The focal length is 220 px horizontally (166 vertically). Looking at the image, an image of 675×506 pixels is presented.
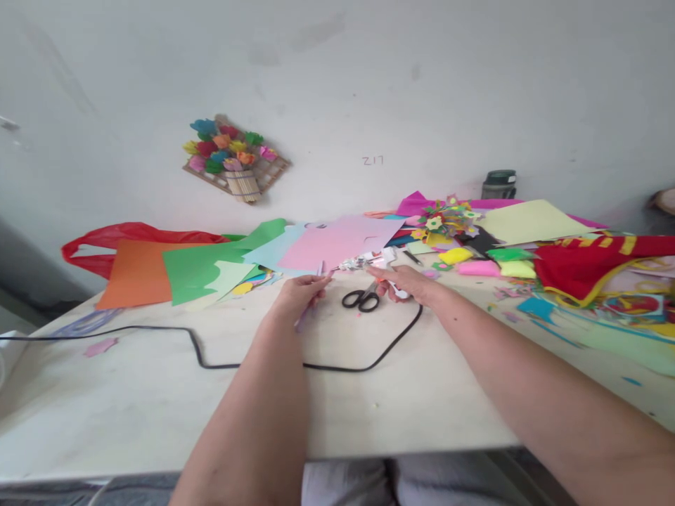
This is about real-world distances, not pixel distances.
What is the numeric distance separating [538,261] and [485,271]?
91 mm

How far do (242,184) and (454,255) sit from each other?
0.629m

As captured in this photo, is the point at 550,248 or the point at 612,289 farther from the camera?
the point at 550,248

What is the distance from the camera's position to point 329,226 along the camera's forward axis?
27.18 inches

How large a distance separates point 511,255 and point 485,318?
0.818 feet

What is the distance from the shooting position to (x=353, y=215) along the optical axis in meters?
0.741

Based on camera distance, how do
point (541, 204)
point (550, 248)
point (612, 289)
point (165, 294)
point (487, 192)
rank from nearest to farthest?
point (612, 289) < point (550, 248) < point (165, 294) < point (541, 204) < point (487, 192)

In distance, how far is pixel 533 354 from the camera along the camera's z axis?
0.198 meters

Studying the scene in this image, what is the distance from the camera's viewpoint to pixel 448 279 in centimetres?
41.6

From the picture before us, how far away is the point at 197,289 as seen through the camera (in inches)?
19.43

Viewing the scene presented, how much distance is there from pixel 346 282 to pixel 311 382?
0.226 meters

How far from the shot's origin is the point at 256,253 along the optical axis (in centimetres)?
58.2

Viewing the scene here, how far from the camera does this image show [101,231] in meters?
0.509

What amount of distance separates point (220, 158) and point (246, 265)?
387mm

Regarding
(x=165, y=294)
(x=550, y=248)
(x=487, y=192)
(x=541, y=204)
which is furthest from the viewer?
(x=487, y=192)

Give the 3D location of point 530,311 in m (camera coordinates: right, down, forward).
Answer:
(0.280, 0.113, 0.310)

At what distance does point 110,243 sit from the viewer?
51.5 centimetres

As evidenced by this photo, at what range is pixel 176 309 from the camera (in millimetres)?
441

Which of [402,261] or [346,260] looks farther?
[402,261]

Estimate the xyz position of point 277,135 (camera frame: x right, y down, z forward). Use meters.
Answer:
(-0.168, -0.440, 0.622)

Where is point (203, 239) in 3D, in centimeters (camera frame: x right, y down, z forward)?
(-37.2, -5.0, 62.5)

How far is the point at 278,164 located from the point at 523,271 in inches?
27.45

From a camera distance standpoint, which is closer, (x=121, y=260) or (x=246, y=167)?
(x=121, y=260)
